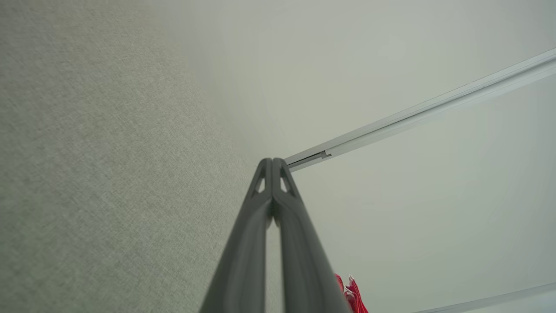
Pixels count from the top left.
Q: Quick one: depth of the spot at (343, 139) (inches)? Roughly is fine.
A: 28
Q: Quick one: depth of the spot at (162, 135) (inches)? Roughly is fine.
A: 10
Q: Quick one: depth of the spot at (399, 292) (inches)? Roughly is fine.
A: 37
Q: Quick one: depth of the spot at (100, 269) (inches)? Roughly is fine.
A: 6
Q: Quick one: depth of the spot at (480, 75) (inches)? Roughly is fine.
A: 23
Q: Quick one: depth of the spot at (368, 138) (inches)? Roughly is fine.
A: 27
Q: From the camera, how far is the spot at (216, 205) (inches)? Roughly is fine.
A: 11
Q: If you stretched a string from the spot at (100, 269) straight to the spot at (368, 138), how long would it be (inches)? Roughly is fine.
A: 28
